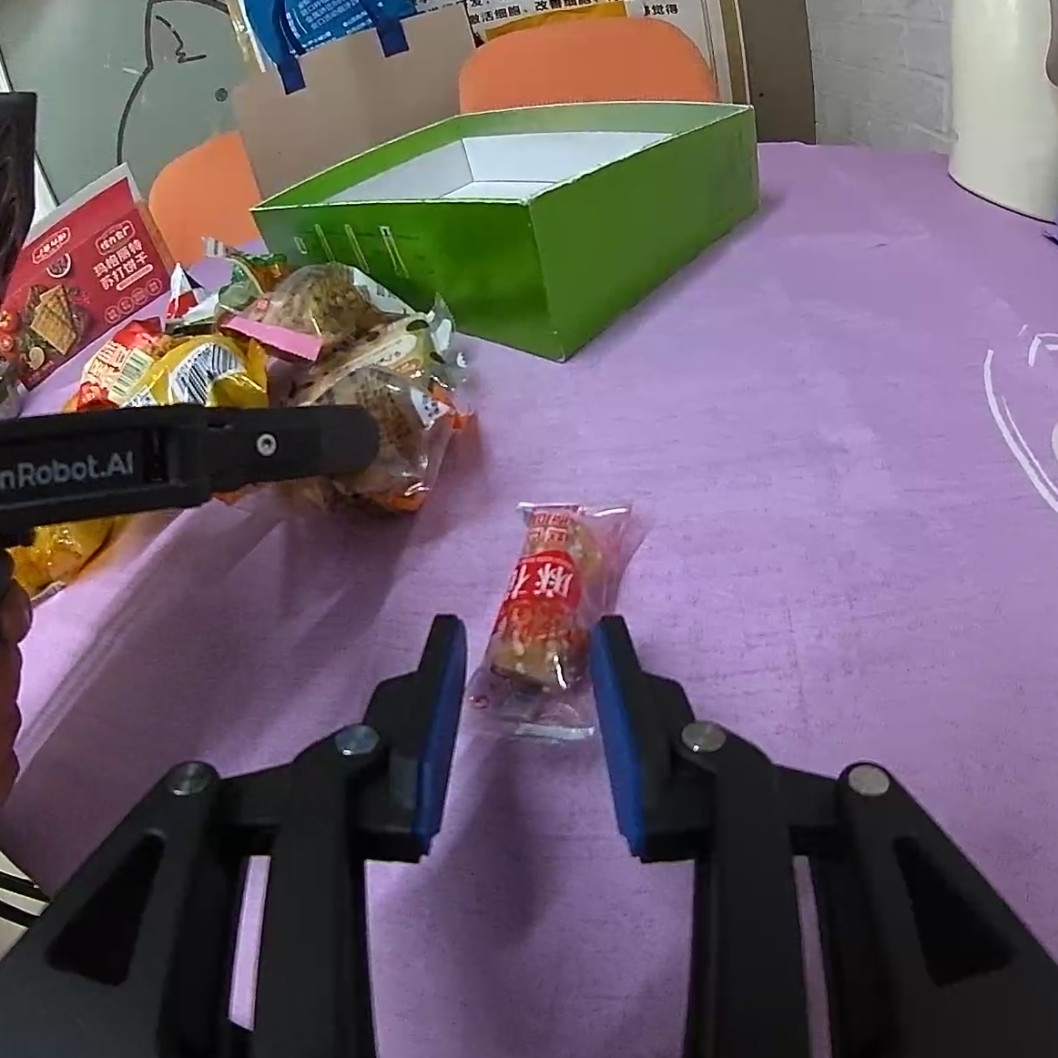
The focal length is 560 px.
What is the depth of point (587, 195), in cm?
18.8
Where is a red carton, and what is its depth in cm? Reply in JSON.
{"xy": [93, 265], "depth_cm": 43.6}
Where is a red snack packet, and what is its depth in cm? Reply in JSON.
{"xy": [528, 684], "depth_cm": 11.4}
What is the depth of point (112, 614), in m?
0.176
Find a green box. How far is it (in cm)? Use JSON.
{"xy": [543, 219], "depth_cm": 17.8}
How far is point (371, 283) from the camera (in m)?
0.239
